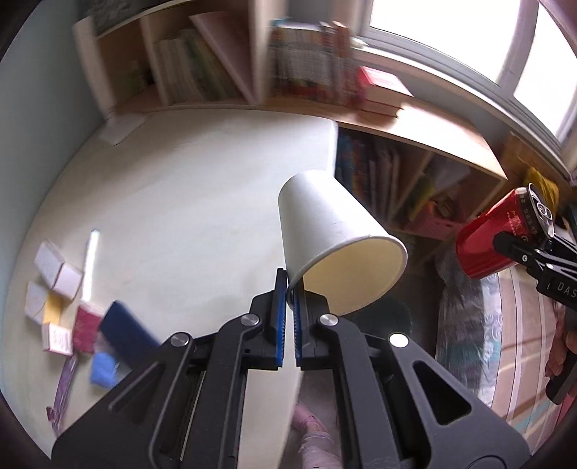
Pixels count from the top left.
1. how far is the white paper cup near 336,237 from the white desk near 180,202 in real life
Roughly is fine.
10 inches
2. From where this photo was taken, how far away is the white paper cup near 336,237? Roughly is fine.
4 inches
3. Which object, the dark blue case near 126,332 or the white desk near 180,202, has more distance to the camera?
the white desk
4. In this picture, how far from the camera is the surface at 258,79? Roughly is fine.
15 inches
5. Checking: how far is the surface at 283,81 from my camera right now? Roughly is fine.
17 inches
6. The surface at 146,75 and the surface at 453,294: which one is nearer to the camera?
the surface at 146,75
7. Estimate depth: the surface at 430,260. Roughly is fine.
42 inches
